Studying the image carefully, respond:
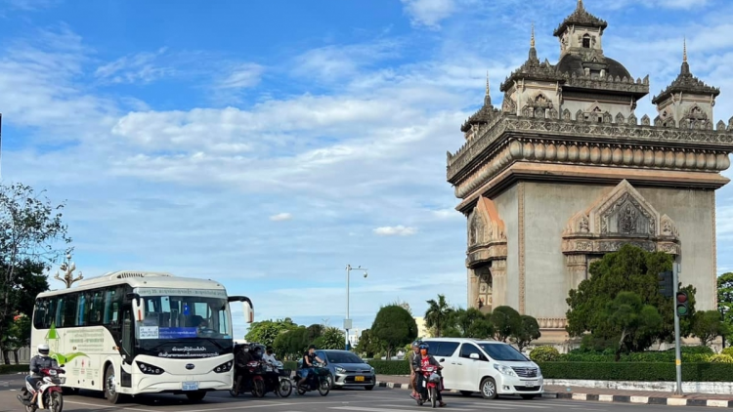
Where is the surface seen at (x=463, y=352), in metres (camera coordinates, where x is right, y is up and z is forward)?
(2.65, -4.01, 24.61)

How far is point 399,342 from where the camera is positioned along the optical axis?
46938mm

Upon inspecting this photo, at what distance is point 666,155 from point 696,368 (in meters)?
19.8

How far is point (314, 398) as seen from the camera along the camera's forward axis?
2303cm

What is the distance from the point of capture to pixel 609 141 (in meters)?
44.1

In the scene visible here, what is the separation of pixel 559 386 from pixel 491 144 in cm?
1739

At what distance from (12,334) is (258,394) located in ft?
180

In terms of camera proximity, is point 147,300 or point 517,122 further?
point 517,122

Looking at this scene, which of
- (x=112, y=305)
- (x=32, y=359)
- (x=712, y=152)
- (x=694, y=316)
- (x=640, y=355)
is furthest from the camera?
(x=712, y=152)

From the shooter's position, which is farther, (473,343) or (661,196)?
(661,196)

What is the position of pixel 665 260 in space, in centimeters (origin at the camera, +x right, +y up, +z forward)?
(1233, -224, 3728)

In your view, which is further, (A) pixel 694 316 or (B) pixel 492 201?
(B) pixel 492 201

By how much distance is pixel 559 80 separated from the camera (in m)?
45.6

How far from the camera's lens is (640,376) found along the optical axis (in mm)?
28453

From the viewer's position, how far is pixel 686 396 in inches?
937

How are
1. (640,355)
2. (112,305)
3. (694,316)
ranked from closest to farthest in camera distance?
(112,305) → (640,355) → (694,316)

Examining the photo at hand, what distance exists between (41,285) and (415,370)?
4324cm

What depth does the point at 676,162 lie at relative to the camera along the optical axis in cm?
4531

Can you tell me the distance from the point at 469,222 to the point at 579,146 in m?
9.08

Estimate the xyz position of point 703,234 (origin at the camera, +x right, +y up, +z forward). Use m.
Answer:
(17.12, -1.47, 45.91)

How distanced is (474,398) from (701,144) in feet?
87.1

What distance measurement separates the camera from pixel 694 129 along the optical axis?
1784 inches

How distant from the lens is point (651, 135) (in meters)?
44.8
